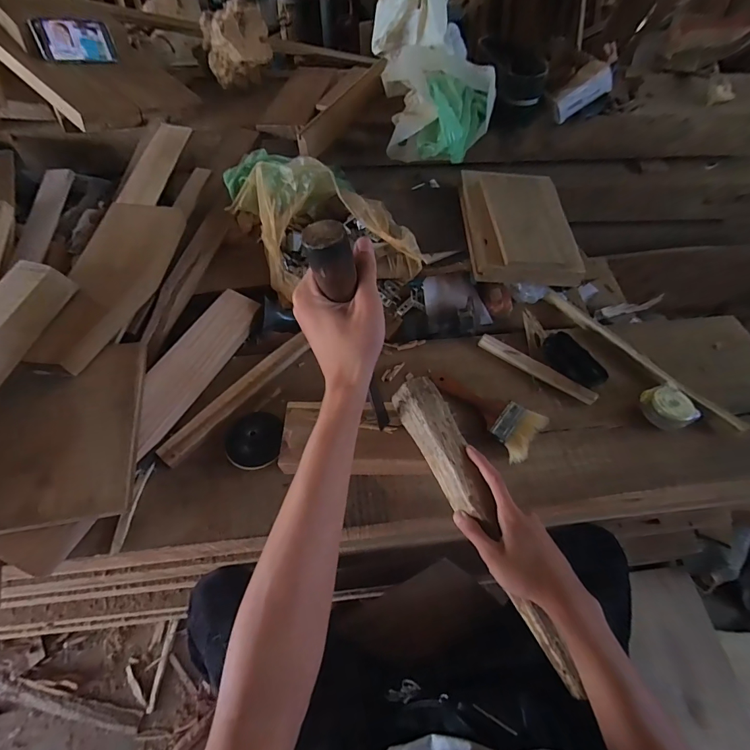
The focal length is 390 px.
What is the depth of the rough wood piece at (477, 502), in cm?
46.4
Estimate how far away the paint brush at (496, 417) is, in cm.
60.0
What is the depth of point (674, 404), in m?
0.562
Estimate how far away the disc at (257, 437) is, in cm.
56.6
